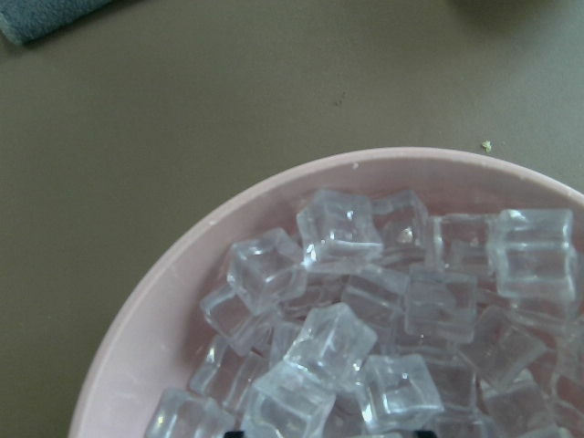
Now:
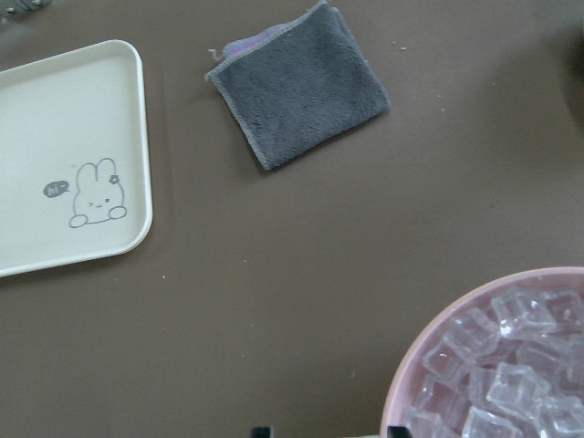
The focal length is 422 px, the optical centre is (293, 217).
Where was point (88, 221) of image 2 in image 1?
out of view
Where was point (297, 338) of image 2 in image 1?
[55, 294]
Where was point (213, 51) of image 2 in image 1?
out of view
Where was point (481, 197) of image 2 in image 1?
[321, 92]
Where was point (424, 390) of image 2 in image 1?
[211, 358]
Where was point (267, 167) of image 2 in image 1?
[15, 39]
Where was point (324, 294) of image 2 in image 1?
[97, 229]
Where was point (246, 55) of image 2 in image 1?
out of view
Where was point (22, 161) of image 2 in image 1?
out of view
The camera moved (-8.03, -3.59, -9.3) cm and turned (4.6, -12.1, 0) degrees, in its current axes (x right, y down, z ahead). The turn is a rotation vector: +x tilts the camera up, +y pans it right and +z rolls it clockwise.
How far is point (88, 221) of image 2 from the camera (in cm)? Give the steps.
Match in image 1: out of view, so can't triangulate
Estimated depth: about 39.5 cm
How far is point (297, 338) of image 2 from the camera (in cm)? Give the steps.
Match in image 1: (55, 294)
Lens distortion: small
Without the rotation = (55, 294) rotated by (-4.6, 12.1, 0) degrees = (159, 321)
Parallax in x = 159 - 297 = -138 px
Pixels from centre = 159 - 293 = -134 px
Depth = (focal length * move right - pixels from centre * move ahead) / parallax = (422 * (-8.03) - (-134) * (-9.3)) / (-138) = (-3388.66 - 1246.2) / (-138) = -4634.86 / (-138) = 33.6 cm
